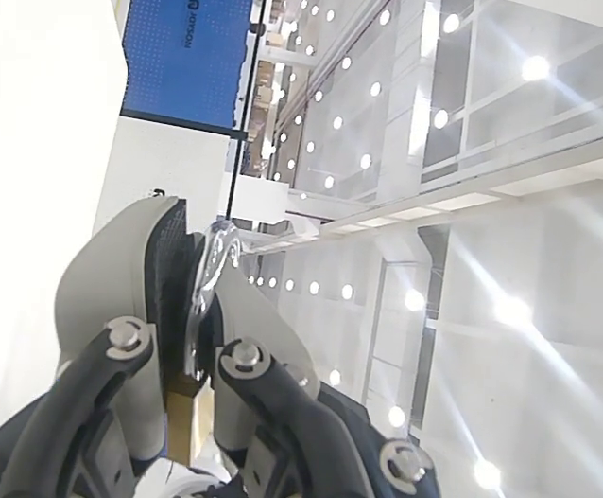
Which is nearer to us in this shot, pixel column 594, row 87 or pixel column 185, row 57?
It's pixel column 185, row 57.
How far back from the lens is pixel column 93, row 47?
Approximately 0.5m.
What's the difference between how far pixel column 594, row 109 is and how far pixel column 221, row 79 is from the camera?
That's about 0.7m.
